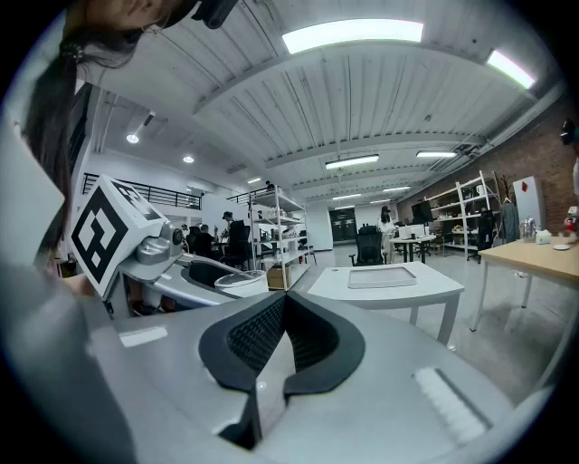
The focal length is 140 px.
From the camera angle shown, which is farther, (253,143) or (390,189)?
(390,189)

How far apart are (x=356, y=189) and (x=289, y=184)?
2.280 metres

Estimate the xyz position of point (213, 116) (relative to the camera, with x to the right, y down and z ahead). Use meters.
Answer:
(-0.818, -1.205, 1.109)

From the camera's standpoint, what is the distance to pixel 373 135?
163.3 cm

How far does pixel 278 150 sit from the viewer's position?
6.601 feet

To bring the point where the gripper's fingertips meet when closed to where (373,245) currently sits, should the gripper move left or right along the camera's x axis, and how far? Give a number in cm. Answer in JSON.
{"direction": "right", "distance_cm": 114.6}

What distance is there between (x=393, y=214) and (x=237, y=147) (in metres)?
5.193

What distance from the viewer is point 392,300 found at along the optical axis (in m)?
0.348

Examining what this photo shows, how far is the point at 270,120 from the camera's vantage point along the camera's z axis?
136.1 cm

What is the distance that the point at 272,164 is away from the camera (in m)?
2.188

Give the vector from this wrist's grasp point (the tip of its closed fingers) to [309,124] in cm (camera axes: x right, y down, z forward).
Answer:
(25.7, -136.5, 136.7)

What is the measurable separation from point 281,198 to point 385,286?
1821 millimetres

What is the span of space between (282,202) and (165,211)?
15.829 feet

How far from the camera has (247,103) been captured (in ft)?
3.477

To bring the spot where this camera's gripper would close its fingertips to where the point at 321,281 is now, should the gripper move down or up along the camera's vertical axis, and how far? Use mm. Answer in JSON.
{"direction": "down", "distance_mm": 209}

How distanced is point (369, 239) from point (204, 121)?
8.216 feet

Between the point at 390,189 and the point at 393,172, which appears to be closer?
the point at 393,172

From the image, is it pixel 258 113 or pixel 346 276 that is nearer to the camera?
pixel 346 276

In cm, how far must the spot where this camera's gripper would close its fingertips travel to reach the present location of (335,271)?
74.7

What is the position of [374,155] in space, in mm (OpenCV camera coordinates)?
(1305, -1136, 1778)

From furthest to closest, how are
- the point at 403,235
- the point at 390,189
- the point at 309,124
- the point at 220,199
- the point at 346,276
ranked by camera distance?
1. the point at 220,199
2. the point at 390,189
3. the point at 403,235
4. the point at 309,124
5. the point at 346,276

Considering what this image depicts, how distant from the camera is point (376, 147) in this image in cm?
175.2

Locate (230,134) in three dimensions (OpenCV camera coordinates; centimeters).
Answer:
(-74.4, -116.9, 142.4)

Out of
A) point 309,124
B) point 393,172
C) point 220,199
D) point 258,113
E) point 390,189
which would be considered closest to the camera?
point 258,113

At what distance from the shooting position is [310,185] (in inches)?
136.12

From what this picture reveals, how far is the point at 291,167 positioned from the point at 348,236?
302.8 cm

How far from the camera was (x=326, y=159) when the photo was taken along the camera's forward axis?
2.404 meters
